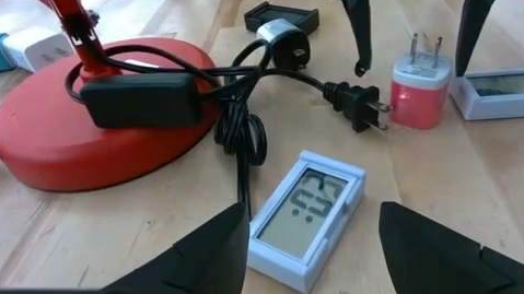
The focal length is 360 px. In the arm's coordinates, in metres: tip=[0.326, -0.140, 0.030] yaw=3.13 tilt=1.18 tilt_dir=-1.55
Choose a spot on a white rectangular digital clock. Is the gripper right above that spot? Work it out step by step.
White rectangular digital clock: at (306, 215)
Going straight down, the gripper lands at: (318, 280)
Offset right in the image ≈ -0.003 m
Offset up in the image ≈ 0.028 m
Image right, in the arm's axes = (cos(yaw), sin(yaw)) = (cos(3.13), sin(3.13)) = (-1.000, 0.012)
Image up, in the arm's axes = (-sin(yaw), cos(yaw)) = (-0.012, -1.000)
Move = offset right * image right + offset up * image up = -0.003 * (-1.000, 0.012) + 0.028 * (-0.012, -1.000) = (0.003, -0.028) m
Target = tip + move = (0.326, -0.140) + (0.003, -0.028) = (0.329, -0.168) m
Distance to move = sqrt(0.003^2 + (-0.028)^2) = 0.028 m
Lined up (within 0.02 m)? 0.028 >= 0.02, so no
